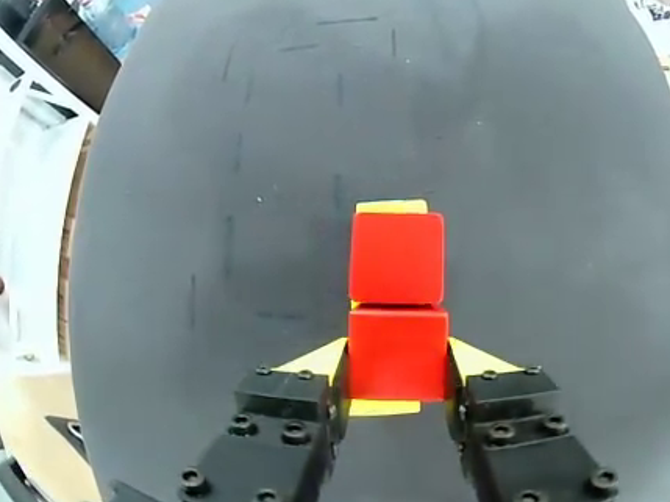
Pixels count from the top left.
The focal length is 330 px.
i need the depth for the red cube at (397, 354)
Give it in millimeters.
97 millimeters
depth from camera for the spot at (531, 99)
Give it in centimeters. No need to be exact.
22 centimeters
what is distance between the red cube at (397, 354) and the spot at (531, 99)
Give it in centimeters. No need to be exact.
25 centimeters
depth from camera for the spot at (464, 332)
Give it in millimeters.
209 millimeters
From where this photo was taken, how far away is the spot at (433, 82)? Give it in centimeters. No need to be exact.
24 centimeters
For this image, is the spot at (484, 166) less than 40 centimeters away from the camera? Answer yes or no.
Yes
